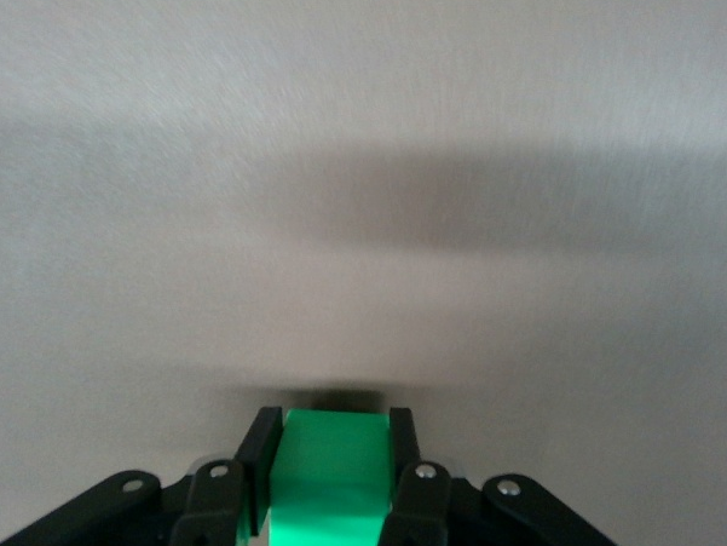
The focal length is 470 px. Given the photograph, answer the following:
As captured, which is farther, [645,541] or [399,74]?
[645,541]

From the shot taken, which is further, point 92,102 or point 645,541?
point 645,541

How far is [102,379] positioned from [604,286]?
17.8 cm

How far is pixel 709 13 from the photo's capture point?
13.2 cm

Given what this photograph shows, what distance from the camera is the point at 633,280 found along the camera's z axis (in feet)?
0.495

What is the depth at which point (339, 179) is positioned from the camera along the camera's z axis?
149 mm

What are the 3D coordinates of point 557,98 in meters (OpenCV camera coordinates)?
(0.058, -0.052, 0.140)

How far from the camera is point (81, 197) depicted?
0.155m

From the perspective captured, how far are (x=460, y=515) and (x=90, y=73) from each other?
16.5cm

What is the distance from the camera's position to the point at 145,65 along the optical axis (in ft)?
0.474

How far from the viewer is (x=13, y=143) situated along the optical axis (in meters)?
0.152

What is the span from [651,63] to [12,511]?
27.7 centimetres

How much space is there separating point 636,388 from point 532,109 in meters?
0.100

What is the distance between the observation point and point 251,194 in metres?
0.152

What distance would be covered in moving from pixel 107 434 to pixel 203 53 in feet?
0.458

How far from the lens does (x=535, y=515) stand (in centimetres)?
9.8

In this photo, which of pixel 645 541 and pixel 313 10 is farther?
pixel 645 541

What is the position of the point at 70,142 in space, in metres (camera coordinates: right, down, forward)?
(-0.095, -0.042, 0.151)

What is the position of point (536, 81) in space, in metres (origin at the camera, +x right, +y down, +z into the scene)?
(0.052, -0.057, 0.140)

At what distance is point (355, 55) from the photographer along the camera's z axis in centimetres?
14.1

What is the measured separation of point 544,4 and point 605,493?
16.5cm
